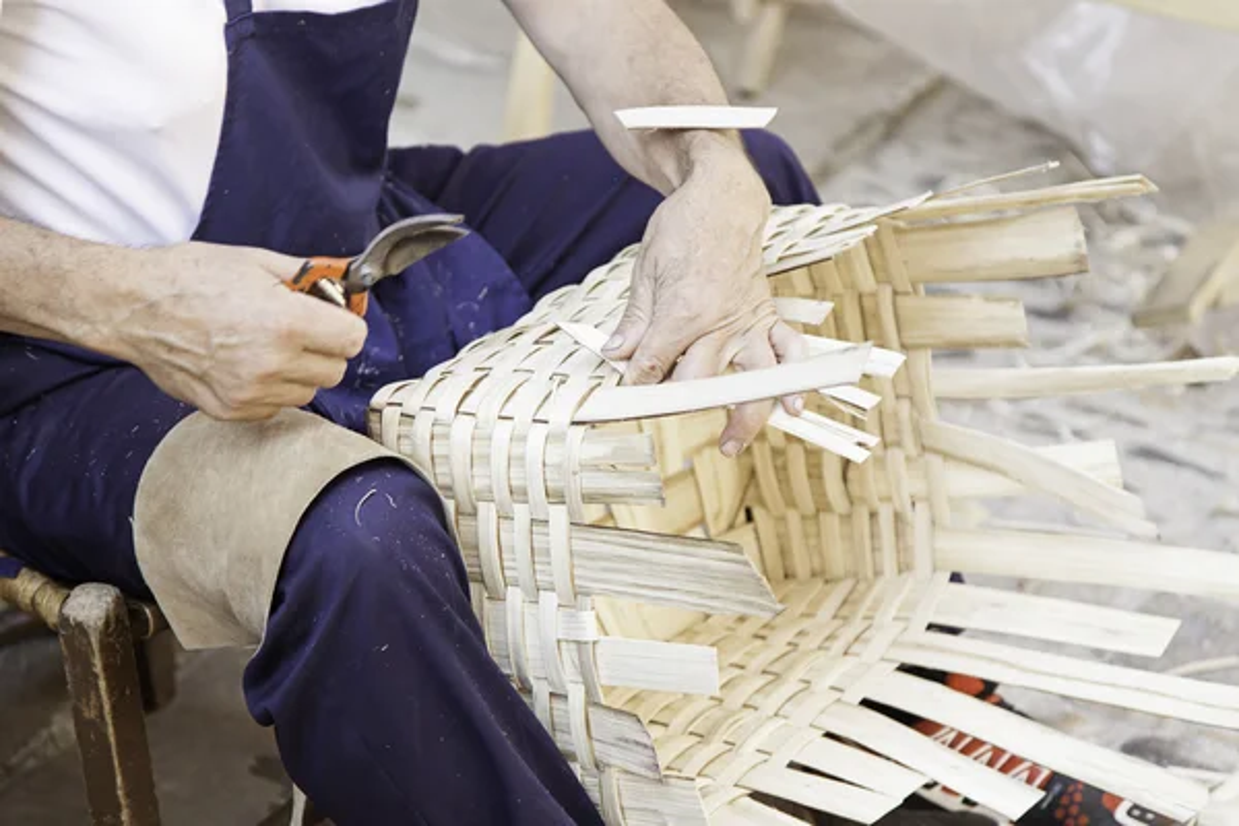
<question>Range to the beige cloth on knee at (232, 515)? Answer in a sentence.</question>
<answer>The estimated depth of the beige cloth on knee at (232, 515) from the camera is 148.1 cm.</answer>
